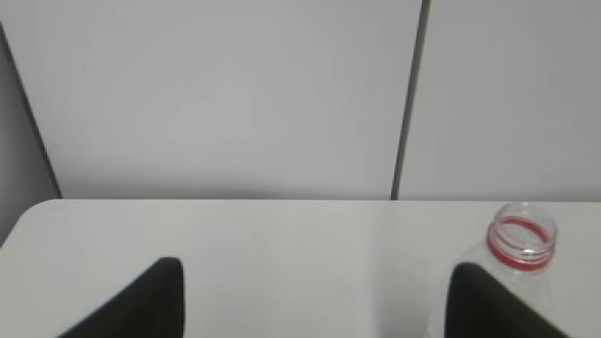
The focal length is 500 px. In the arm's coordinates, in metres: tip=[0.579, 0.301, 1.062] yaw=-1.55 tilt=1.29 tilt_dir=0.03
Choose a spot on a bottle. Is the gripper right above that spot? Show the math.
Bottle: at (515, 250)
Spot straight below the gripper: below the image
Error right in the image: about 0.089 m
Error up in the image: about 0.087 m
Image right, in the arm's axes = (cos(yaw), sin(yaw)) = (cos(-1.55), sin(-1.55)) = (0.021, -1.000)
Image up, in the arm's axes = (-sin(yaw), cos(yaw)) = (1.000, 0.021)
Move = error right * image right + error up * image up = 0.089 * (0.021, -1.000) + 0.087 * (1.000, 0.021) = (0.089, -0.087) m
New position = tip + move = (0.579, 0.301) + (0.089, -0.087) = (0.668, 0.214) m
Distance to move = sqrt(0.089^2 + (-0.087)^2) = 0.124 m
Lined up (within 0.02 m)? 0.124 >= 0.02, so no
